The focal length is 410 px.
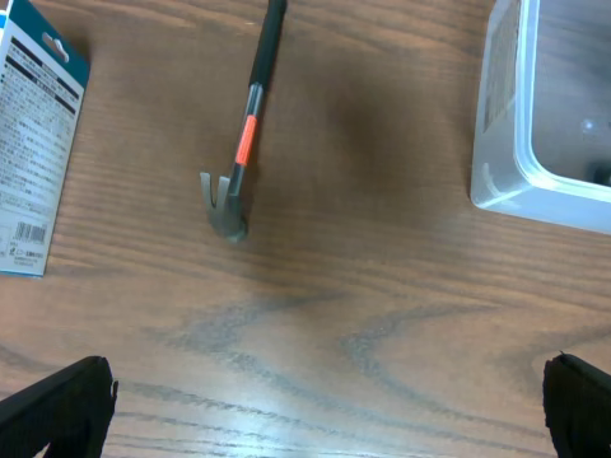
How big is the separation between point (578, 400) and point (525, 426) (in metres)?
0.225

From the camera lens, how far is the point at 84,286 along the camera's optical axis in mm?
276

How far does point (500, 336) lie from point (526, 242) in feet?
0.224

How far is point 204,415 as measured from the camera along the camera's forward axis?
0.261 metres

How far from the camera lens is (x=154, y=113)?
0.297m

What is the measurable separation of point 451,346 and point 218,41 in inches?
10.67

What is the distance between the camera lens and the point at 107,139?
294 mm

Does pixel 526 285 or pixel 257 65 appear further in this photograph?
pixel 257 65

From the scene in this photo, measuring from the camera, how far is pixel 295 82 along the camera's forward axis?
30.1 cm

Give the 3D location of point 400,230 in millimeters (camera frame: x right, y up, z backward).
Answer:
(65, -1, -280)

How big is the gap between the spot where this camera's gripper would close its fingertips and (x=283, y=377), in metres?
0.181

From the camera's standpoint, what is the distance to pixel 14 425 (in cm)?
6.7

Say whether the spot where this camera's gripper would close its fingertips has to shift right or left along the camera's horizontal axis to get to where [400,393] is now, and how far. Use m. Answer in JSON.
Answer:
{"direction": "right", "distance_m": 0.054}

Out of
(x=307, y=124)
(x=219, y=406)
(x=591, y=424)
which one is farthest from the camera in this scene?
(x=307, y=124)

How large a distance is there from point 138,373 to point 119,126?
165mm

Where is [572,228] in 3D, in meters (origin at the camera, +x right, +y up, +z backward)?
(0.191, 0.001, -0.279)

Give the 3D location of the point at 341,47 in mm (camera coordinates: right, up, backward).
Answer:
(27, 135, -306)

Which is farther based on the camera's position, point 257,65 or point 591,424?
point 257,65

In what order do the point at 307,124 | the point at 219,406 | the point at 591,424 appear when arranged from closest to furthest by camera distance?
1. the point at 591,424
2. the point at 219,406
3. the point at 307,124

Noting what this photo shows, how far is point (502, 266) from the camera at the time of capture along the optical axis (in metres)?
0.275

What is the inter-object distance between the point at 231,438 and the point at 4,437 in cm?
21.7

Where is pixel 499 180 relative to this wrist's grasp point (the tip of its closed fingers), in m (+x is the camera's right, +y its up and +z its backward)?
(0.103, 0.062, -0.131)

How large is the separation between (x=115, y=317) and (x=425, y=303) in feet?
0.659

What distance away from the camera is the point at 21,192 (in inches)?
9.85

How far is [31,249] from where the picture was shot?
0.263 m

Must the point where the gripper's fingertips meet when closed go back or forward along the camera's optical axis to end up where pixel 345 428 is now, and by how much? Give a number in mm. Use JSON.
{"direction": "forward", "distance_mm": 163}
